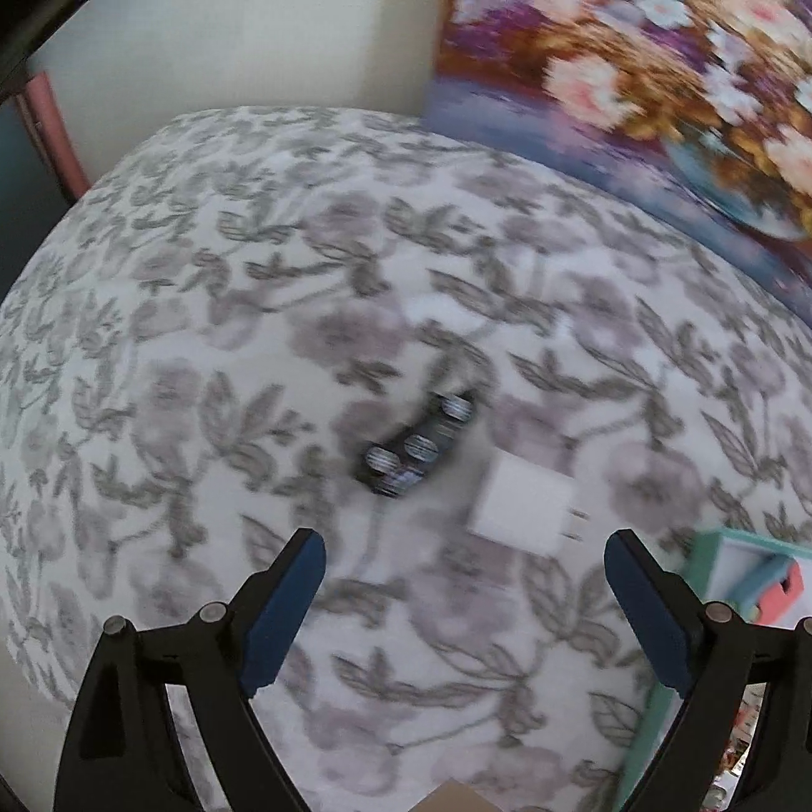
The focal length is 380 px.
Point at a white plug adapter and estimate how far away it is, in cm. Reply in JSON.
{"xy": [522, 503], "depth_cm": 17.1}
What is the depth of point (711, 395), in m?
0.231
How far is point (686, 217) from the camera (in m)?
0.277
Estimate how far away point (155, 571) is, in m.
0.159
